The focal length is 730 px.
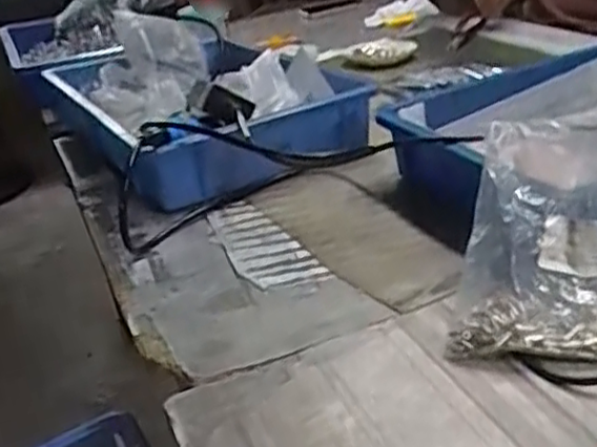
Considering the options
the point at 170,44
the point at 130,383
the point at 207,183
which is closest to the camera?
the point at 207,183

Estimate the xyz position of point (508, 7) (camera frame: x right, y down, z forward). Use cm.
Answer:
(34.1, -35.1, 117.6)

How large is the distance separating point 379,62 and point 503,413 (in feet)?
2.64

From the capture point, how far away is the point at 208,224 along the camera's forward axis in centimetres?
72.3

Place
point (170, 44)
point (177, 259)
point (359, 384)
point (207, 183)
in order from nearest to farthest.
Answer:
1. point (359, 384)
2. point (177, 259)
3. point (207, 183)
4. point (170, 44)

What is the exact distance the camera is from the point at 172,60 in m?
1.02

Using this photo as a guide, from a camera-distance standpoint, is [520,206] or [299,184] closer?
[520,206]

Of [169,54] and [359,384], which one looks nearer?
[359,384]

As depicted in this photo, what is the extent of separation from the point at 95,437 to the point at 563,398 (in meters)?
0.37

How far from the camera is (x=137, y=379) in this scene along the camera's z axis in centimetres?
144.9

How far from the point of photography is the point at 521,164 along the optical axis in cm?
52.5

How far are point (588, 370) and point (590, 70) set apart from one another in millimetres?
427

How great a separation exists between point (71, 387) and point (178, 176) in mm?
870

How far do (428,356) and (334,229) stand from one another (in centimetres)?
20.5

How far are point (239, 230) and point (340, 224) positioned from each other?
0.10m

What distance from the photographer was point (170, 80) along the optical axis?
36.66 inches

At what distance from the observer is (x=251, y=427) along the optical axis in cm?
46.3

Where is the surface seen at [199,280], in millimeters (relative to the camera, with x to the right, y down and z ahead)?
(-84, 49, 625)

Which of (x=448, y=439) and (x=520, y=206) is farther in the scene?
(x=520, y=206)

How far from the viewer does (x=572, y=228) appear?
496 mm

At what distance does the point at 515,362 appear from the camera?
47.8 centimetres

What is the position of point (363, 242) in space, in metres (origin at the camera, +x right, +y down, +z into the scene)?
(0.058, 0.017, 0.655)

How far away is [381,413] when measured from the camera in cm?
45.5
